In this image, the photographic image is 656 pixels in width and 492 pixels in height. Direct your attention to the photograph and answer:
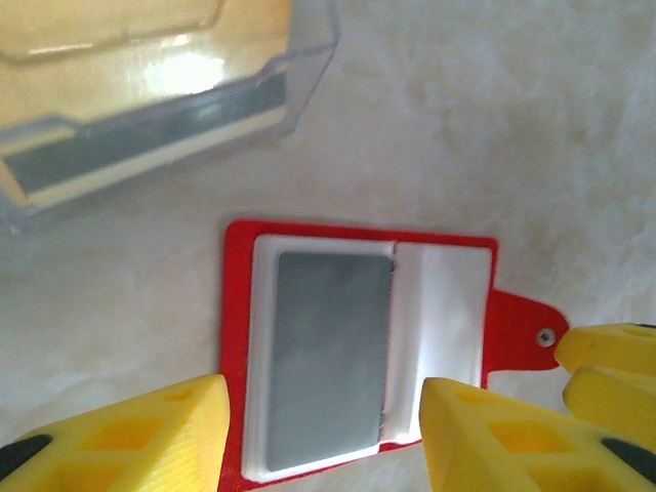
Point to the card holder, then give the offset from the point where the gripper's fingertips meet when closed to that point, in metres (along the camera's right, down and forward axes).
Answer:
(441, 317), offset (0.059, -0.001, 0.107)

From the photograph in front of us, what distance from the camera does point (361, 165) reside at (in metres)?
0.182

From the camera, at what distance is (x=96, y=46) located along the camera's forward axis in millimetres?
94

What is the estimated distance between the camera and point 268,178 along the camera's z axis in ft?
0.523

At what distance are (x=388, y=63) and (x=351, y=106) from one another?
32 millimetres

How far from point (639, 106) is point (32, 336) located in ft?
1.371

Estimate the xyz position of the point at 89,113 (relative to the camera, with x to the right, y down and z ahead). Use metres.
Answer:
(-0.059, -0.035, 0.101)

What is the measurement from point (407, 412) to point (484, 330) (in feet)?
0.228

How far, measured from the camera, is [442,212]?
210 millimetres

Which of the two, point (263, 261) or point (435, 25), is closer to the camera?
point (263, 261)

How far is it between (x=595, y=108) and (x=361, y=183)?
21.5cm

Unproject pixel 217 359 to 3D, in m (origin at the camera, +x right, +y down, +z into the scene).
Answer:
(-0.039, 0.042, 0.153)

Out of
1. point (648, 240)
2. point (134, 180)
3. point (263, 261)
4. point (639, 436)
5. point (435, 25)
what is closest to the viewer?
point (639, 436)

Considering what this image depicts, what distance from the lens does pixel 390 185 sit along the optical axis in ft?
0.626

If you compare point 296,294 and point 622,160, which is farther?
point 622,160

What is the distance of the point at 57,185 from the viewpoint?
11.2 cm

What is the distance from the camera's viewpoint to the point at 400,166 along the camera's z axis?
0.194 meters

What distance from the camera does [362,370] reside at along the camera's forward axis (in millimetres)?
172
